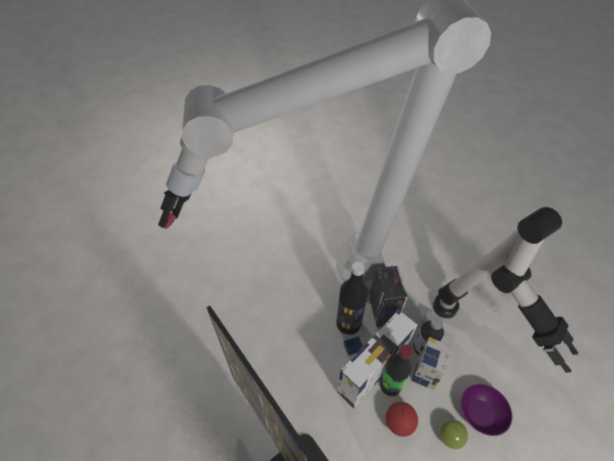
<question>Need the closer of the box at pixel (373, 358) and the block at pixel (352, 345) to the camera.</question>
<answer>the box</answer>
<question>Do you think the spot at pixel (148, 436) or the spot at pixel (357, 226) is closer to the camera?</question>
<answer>the spot at pixel (148, 436)</answer>
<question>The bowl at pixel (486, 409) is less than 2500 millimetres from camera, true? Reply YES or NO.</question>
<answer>YES</answer>
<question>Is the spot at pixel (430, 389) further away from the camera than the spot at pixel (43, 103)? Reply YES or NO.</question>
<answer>NO</answer>
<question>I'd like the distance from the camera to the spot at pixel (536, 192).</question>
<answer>1599 millimetres</answer>
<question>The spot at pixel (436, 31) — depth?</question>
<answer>702 millimetres</answer>
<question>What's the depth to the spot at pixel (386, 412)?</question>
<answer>1051 millimetres</answer>
